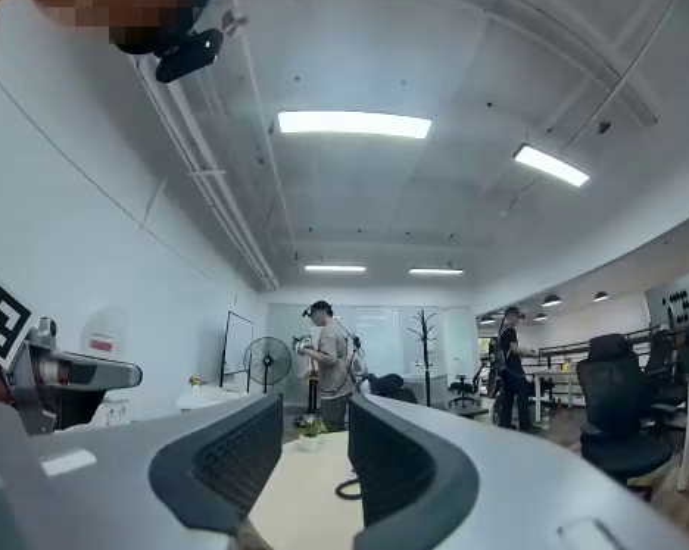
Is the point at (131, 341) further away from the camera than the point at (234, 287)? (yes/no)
No

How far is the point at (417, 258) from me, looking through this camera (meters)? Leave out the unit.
5.6

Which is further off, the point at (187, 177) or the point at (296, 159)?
point at (296, 159)

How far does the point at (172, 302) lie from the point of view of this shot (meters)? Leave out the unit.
2.0

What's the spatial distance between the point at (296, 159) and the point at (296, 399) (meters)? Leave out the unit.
4.7

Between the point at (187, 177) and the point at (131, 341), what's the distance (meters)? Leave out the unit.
2.0

